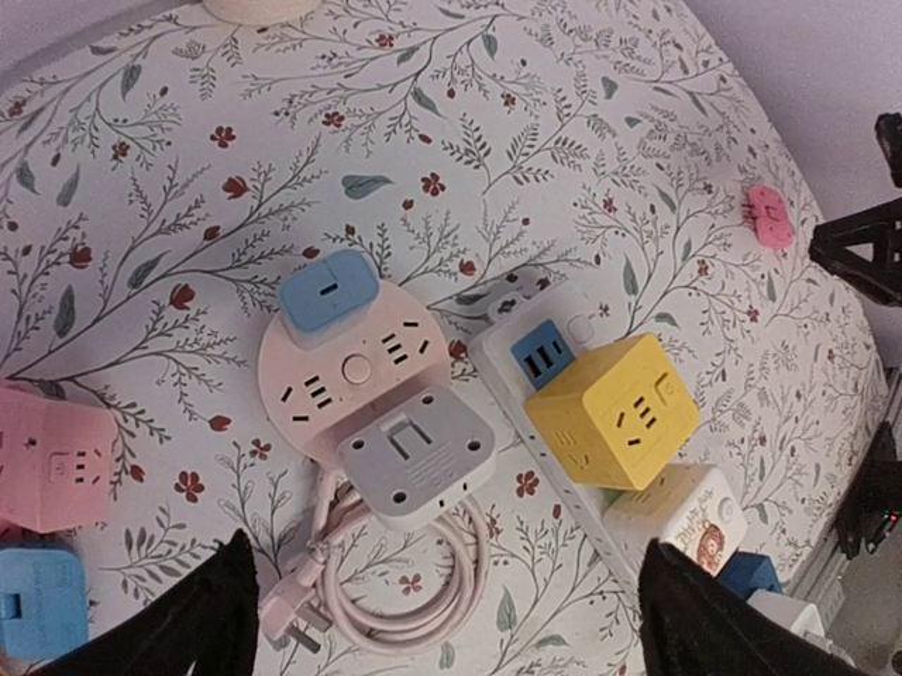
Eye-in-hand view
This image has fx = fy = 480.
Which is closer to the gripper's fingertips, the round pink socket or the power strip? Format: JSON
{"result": "round pink socket"}

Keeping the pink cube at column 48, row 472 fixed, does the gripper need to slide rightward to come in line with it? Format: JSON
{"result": false}

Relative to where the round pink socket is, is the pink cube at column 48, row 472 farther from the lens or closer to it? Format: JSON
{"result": "closer"}

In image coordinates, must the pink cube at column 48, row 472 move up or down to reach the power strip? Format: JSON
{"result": "up"}

